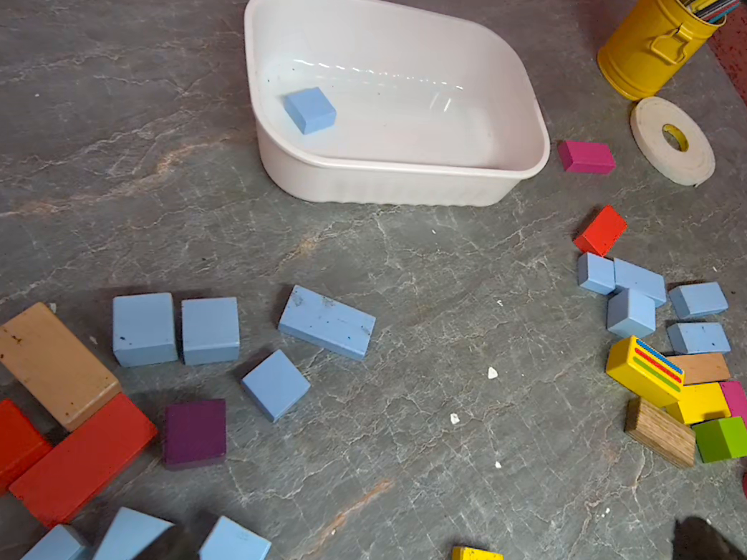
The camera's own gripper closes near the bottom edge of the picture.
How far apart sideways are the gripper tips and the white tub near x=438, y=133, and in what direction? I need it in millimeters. From here, 3mm right.
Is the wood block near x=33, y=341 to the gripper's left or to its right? Should be left.
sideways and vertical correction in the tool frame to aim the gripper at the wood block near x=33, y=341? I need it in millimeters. It's 206mm left and 54mm down in the gripper's frame.
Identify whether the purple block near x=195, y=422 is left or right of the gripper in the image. The answer is left.
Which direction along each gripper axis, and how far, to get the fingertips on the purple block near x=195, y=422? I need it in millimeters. Move 130mm left, 98mm down and 136mm forward.
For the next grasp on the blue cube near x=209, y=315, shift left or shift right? Left, no doubt.
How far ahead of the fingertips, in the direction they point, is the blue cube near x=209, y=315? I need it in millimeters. Approx. 182mm.
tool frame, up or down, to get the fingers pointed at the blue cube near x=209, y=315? For pointing at the blue cube near x=209, y=315, the required vertical shift in the gripper's own frame is down.
